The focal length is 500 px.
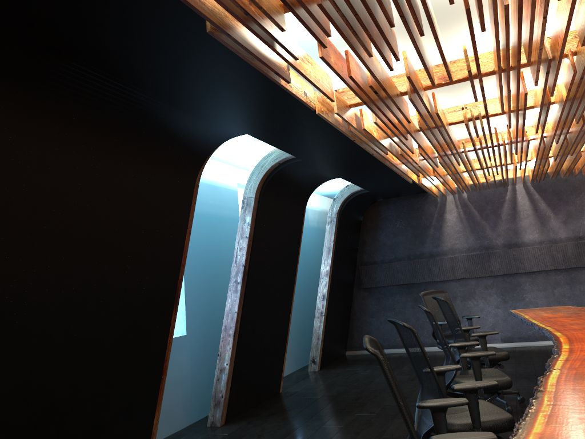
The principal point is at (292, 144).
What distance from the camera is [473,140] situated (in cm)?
599

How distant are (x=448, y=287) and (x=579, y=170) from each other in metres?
3.26

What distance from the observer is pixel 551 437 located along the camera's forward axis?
2.11m

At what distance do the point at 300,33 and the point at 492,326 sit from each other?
7.74 metres

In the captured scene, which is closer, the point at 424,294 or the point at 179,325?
the point at 179,325

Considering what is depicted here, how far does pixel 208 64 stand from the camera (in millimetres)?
3428

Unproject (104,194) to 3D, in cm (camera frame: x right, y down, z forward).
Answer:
(-151, 41, 404)

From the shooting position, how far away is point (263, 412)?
21.0ft

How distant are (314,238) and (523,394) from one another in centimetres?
595

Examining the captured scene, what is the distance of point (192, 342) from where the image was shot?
6.55m

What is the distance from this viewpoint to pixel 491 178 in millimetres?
9982

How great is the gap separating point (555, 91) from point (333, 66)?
10.3 feet

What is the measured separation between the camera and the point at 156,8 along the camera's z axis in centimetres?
270

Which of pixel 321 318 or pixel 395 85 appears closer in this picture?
pixel 395 85

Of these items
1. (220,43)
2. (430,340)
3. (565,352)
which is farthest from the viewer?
(430,340)

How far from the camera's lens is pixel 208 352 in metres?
6.83

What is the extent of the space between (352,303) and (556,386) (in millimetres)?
7883

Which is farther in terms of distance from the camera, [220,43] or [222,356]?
[222,356]

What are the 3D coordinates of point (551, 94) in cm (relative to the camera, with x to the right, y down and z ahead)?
(227, -44, 440)

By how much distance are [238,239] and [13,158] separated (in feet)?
11.4

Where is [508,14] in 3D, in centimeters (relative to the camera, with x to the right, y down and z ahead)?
(125, -75, 290)

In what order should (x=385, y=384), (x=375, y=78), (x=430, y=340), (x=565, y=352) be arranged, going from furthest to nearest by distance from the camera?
(x=430, y=340), (x=385, y=384), (x=565, y=352), (x=375, y=78)

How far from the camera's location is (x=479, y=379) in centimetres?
426
